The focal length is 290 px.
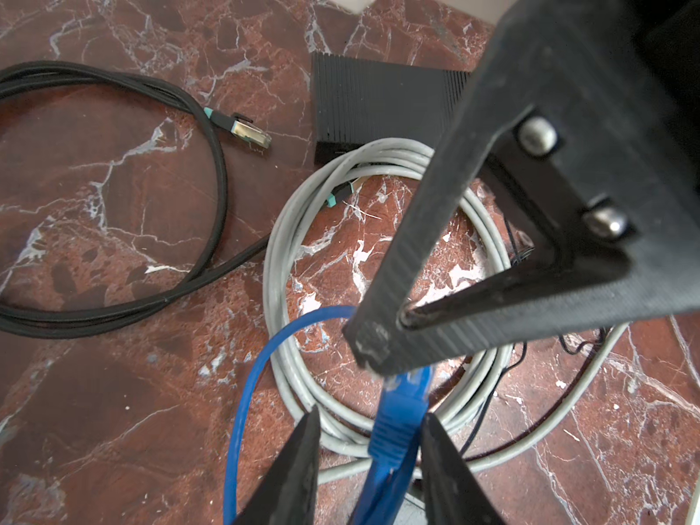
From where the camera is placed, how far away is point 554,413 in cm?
21.7

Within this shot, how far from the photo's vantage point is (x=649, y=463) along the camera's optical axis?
225 millimetres

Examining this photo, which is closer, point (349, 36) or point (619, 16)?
point (619, 16)

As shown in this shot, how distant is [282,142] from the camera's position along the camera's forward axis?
223 mm

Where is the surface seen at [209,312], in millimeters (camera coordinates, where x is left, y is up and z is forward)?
(88, -30, 194)

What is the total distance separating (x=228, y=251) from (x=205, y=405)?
0.295 feet

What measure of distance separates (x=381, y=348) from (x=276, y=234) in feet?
0.414

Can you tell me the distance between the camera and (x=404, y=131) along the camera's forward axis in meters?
0.212

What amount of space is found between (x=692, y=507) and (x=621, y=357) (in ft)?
0.400

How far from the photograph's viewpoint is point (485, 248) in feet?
0.770

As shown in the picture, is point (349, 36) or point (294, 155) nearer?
point (294, 155)

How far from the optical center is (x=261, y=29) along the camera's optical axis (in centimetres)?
23.6

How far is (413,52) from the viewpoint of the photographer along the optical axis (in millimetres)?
258

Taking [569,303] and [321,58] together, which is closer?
[569,303]

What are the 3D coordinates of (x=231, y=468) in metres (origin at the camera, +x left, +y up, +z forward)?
(0.067, -0.110, 0.174)

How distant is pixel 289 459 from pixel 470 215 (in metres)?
0.200

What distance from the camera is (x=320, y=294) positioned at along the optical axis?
0.208 m

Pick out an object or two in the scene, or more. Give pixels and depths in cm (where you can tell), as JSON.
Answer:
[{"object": "plug", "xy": [394, 422], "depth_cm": 8.7}, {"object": "grey coil", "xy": [280, 254], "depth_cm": 18.4}, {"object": "table", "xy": [87, 204], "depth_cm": 19.4}, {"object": "switch", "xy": [383, 103], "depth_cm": 21.3}, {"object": "blue cable", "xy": [245, 405]}]
